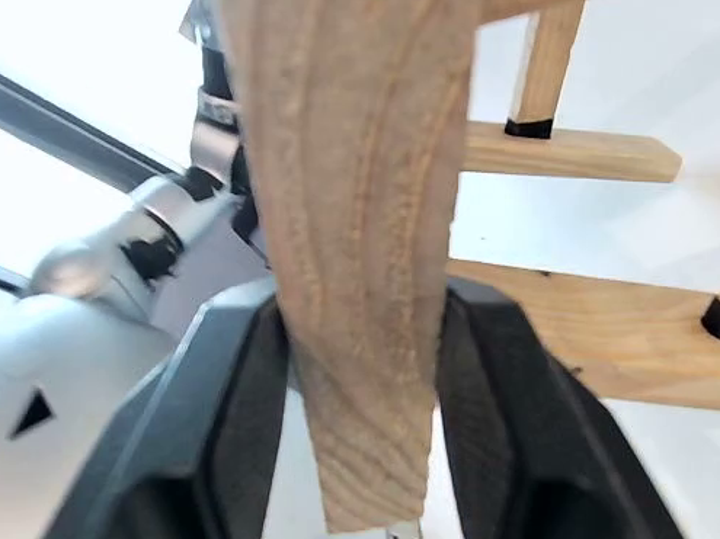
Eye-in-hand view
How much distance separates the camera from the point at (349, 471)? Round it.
11 centimetres
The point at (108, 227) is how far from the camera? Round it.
35 centimetres
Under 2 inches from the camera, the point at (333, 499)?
no
